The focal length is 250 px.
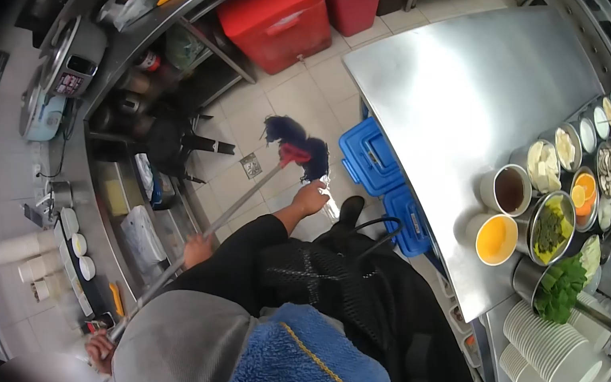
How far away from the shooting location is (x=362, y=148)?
891 millimetres

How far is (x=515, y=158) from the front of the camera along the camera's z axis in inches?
16.79

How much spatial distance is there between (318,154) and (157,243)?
0.987 m

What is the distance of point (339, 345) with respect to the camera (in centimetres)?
10.7

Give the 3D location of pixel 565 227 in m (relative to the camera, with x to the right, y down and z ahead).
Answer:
(0.560, 0.072, 0.301)

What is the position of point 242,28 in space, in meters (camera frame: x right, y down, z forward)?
(-0.295, -0.716, 0.892)

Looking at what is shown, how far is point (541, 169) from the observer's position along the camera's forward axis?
33.8 centimetres

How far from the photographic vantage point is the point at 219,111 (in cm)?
155.5

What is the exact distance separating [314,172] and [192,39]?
0.994 m

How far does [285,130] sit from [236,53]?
64.4 cm

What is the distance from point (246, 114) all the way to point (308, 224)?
870 millimetres

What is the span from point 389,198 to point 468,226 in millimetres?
468

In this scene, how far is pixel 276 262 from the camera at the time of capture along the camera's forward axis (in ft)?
0.846

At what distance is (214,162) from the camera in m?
1.576

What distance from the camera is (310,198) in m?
0.590

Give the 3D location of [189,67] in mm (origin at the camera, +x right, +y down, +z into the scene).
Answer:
(-597, -620, 1033)

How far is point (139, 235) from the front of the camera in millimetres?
968

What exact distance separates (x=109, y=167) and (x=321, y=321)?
1494mm
